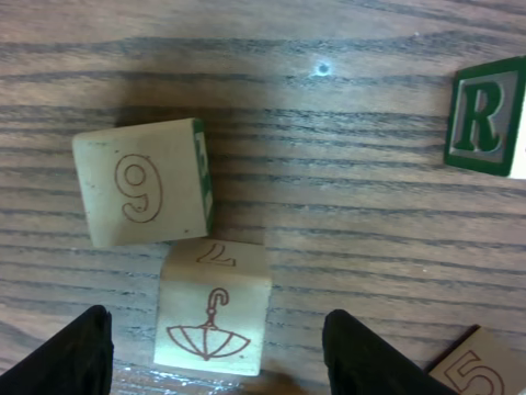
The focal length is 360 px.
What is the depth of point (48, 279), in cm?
13.1
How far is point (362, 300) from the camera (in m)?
0.128
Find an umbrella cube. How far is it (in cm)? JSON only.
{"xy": [210, 319], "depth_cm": 9.7}
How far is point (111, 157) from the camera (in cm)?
8.8
